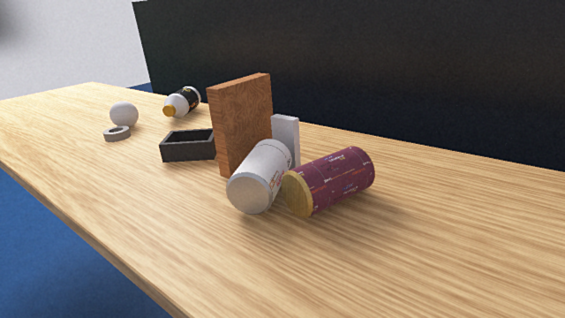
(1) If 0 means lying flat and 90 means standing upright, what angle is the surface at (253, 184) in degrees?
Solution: 89
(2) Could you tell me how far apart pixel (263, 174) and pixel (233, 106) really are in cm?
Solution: 14.2
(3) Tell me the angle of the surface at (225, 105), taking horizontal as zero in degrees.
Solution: 90
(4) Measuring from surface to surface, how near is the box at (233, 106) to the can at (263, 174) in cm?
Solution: 2.1
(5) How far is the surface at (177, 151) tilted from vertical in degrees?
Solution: 0
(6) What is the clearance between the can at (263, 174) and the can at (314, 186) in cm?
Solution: 0.5
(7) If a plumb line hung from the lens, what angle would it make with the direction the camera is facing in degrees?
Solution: 65
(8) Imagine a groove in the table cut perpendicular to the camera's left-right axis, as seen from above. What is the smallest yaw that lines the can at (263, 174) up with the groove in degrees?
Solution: 16
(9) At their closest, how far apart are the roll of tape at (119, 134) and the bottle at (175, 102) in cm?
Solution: 9.2
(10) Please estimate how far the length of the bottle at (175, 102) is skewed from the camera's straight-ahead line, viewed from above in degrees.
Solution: 12
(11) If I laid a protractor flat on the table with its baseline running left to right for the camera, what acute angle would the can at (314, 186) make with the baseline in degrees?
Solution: 35
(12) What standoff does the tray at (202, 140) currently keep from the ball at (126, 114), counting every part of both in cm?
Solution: 19.3
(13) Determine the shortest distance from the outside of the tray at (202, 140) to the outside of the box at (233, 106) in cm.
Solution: 6.1
